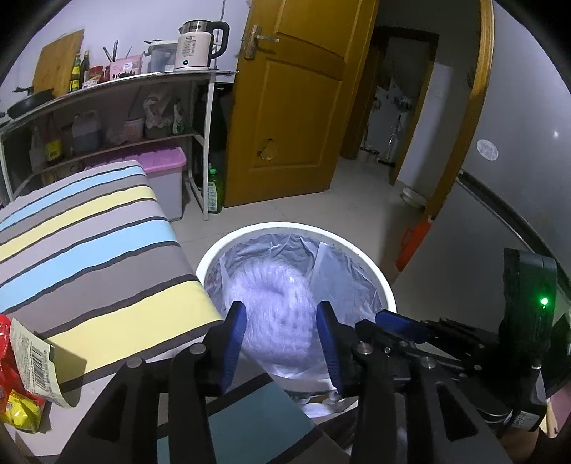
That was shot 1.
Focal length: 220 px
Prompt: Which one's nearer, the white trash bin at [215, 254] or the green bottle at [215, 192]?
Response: The white trash bin.

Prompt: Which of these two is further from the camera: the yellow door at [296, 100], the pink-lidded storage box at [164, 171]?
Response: The yellow door.

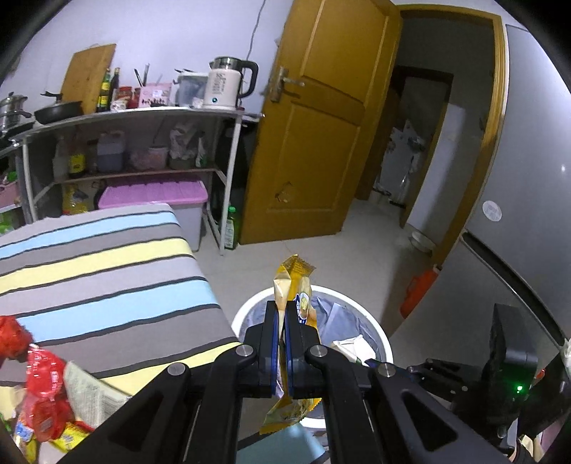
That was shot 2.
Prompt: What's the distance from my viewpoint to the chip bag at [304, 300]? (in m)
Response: Approximately 0.134 metres.

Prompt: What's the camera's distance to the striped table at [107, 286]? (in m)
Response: Approximately 0.211 metres.

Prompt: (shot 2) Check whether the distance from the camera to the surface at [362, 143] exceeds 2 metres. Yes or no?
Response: No.

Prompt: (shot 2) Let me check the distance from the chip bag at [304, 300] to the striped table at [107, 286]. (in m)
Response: Approximately 0.252 metres.

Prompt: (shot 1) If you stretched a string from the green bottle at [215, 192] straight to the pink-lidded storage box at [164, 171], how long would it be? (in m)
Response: Approximately 0.293 metres.

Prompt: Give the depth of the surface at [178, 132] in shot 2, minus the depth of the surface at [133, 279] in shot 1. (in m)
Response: 0.667 metres.

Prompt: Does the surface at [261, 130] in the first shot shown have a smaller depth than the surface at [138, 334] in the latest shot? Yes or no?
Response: No.

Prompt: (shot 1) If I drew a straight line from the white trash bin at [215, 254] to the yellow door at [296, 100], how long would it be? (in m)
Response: Approximately 1.058 metres.

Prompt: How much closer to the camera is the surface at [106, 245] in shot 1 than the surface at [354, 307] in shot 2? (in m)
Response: 0.180 metres.

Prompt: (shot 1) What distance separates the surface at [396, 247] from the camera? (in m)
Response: Approximately 1.219 metres.

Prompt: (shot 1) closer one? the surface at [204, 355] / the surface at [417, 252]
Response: The surface at [204, 355].

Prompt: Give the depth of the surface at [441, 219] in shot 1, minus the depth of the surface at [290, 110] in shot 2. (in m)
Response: -0.435 metres.

